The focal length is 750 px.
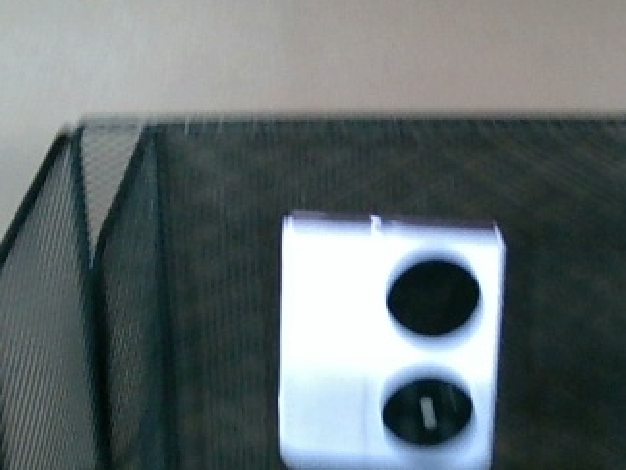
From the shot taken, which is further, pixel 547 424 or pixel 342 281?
pixel 547 424

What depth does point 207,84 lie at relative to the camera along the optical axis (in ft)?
1.091

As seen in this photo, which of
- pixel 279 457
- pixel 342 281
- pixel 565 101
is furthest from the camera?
pixel 279 457

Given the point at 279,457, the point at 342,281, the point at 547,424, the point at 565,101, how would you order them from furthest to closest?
the point at 279,457 → the point at 547,424 → the point at 565,101 → the point at 342,281

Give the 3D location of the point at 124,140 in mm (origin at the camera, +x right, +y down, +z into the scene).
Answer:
(-75, -38, 308)

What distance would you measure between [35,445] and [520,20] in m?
0.242

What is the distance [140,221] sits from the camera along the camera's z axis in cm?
33.0

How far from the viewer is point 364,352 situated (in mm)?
275

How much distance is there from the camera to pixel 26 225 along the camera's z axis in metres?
0.242

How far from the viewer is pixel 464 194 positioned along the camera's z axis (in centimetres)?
31.7

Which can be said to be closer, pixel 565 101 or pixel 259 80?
pixel 565 101

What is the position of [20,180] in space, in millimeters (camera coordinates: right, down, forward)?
(-132, -25, 355)

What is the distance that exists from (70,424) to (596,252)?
21.8 cm

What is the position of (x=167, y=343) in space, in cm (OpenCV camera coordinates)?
(-6.6, 4.9, 35.2)

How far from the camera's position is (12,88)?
34.8 cm

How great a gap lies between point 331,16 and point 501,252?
0.125m

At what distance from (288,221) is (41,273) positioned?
0.367 ft

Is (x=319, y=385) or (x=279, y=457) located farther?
(x=279, y=457)

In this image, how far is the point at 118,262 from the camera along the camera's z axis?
31.5 centimetres

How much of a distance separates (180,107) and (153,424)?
144mm

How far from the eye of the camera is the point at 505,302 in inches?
12.72

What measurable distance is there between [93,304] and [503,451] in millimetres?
187

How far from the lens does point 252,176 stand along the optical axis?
0.331m
